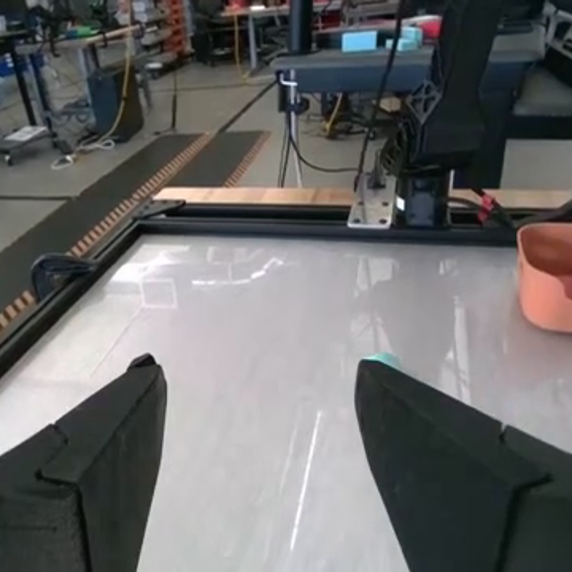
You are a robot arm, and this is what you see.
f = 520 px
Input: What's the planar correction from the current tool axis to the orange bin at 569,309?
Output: right: 27.2 cm and down: 9.7 cm
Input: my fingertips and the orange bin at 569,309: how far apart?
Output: 40.4 cm
